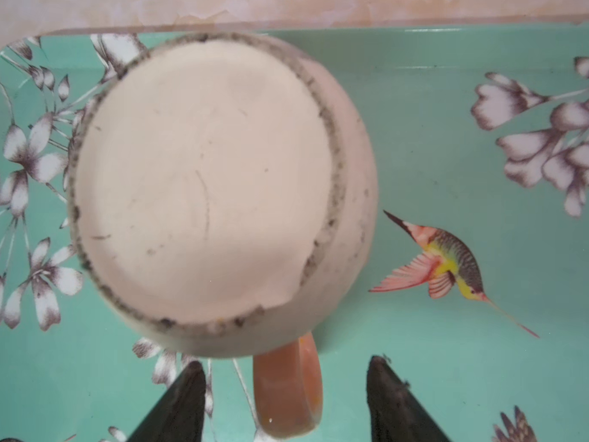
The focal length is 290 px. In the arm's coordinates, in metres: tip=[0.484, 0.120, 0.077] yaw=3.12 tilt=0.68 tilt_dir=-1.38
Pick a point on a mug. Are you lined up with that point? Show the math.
Mug: pixel (205, 179)
Where the gripper would land if lowered straight down: (305, 340)
Error right in the image ≈ -0.015 m
Error up in the image ≈ 0.053 m
Image right, in the arm's axes = (cos(yaw), sin(yaw)) = (cos(3.12), sin(3.12)) = (-1.000, 0.022)
Image up, in the arm's axes = (-sin(yaw), cos(yaw)) = (-0.022, -1.000)
Move = error right · image right + error up · image up = -0.015 · (-1.000, 0.022) + 0.053 · (-0.022, -1.000) = (0.014, -0.053) m
Goal = tip + move = (0.484, 0.120) + (0.014, -0.053) = (0.498, 0.067) m
Length of the move = √(0.014² + (-0.053)²) = 0.055 m
Lined up (within 0.02 m)? 0.055 ≥ 0.02, so no
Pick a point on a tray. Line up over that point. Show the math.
Tray: pixel (552, 322)
Where the gripper would land if lowered straight down: (305, 340)
Error right in the image ≈ 0.116 m
Error up in the image ≈ 0.012 m
Image right, in the arm's axes = (cos(yaw), sin(yaw)) = (cos(3.12), sin(3.12)) = (-1.000, 0.022)
Image up, in the arm's axes = (-sin(yaw), cos(yaw)) = (-0.022, -1.000)
Move = error right · image right + error up · image up = 0.116 · (-1.000, 0.022) + 0.012 · (-0.022, -1.000) = (-0.116, -0.009) m
Goal = tip + move = (0.484, 0.120) + (-0.116, -0.009) = (0.368, 0.111) m
Length of the move = √((-0.116)² + (-0.009)²) = 0.116 m
Lined up already (within 0.02 m)? 0.116 ≥ 0.02, so no
